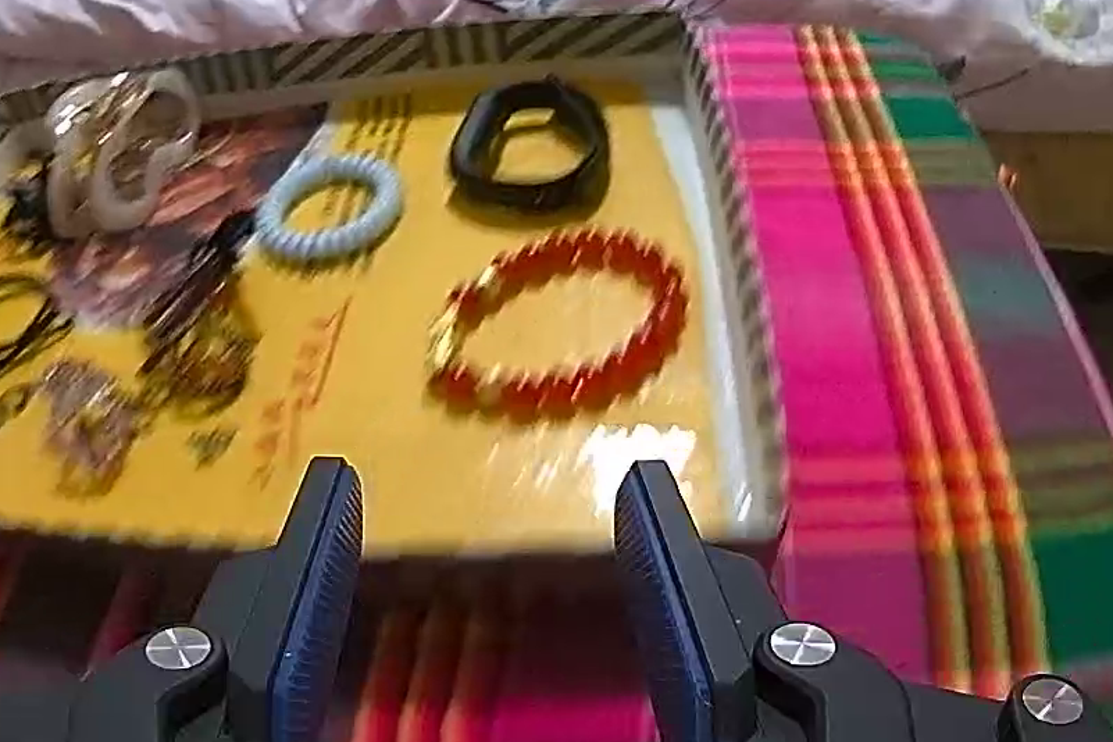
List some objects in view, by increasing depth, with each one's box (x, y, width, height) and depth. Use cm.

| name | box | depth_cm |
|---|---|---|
| light blue bracelet | [256, 153, 147, 114] | 28.3 |
| black fitness band | [449, 76, 161, 137] | 29.6 |
| white hair tie | [47, 68, 154, 170] | 30.6 |

